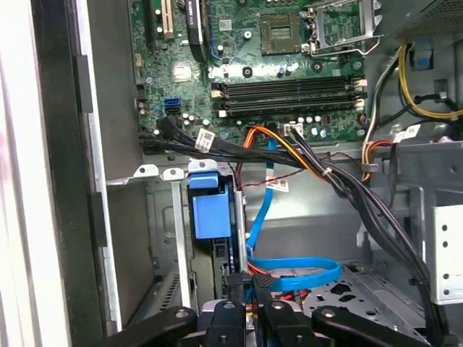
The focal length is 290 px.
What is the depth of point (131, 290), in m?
0.24
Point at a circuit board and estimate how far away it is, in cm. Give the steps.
Position in the image: (256, 36)
Edges: (134, 71), (362, 71)
Span in pixels = 362 - 134 = 228 px
Physical span ≈ 24.4 cm
Distance = focal length · physical span / span in pixels = 290 · 24.4 / 228 = 31.0 cm
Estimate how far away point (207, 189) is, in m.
0.18
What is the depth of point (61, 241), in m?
0.16
